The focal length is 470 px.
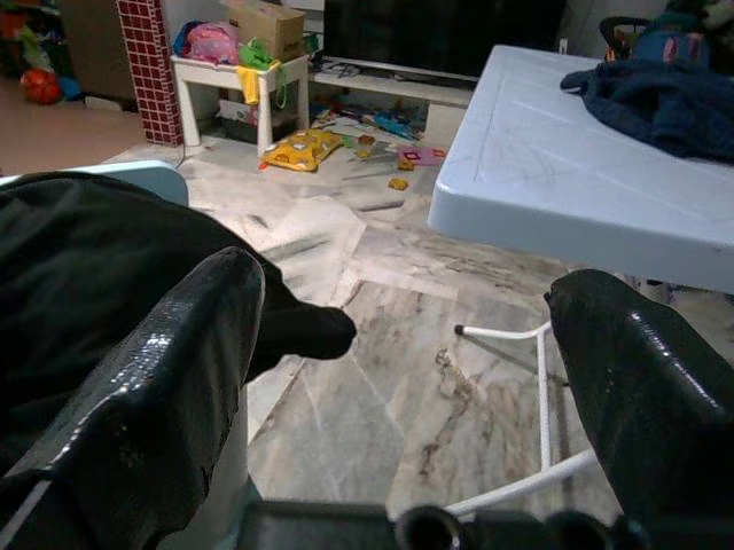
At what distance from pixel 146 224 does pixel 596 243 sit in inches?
14.68

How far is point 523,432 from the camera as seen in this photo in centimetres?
105.7

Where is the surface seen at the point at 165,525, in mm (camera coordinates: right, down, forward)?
(-29, 37, 68)

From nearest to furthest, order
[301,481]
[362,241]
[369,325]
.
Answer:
[301,481], [369,325], [362,241]

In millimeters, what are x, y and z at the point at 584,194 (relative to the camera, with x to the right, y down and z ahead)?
(179, -64, 378)

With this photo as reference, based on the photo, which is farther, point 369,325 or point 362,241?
point 362,241

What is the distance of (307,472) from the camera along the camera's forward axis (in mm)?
945

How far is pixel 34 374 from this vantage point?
0.302 meters

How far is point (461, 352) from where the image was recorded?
125.1 cm

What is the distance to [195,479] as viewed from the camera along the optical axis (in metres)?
0.070

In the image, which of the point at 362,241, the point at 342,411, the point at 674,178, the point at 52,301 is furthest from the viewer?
the point at 362,241

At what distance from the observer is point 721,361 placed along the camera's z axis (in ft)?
0.212

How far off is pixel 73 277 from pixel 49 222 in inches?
1.99

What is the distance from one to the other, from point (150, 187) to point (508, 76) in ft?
1.718

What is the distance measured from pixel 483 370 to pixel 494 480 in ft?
0.991

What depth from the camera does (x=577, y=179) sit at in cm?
40.2

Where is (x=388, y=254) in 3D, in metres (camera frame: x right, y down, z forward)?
(0.082, -0.060, 1.606)

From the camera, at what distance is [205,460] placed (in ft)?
0.236

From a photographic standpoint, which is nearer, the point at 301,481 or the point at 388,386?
the point at 301,481

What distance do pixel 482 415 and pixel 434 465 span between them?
18.5 cm

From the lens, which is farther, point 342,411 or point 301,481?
point 342,411

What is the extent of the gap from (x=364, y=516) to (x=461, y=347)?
1.252 meters

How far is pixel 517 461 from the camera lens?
99.9cm
